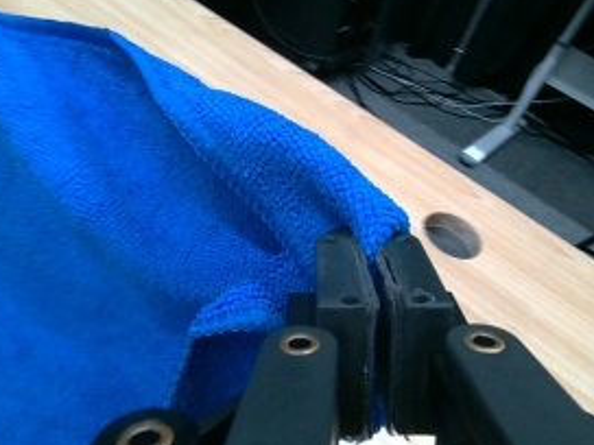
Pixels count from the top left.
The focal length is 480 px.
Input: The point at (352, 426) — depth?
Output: Roughly 7.6 cm from the viewpoint.
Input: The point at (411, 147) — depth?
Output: Roughly 44.4 cm from the viewpoint.
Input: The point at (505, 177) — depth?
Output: Roughly 165.0 cm from the viewpoint.
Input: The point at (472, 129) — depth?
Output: Roughly 181.7 cm from the viewpoint.
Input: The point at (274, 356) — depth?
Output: Roughly 6.6 cm from the viewpoint.
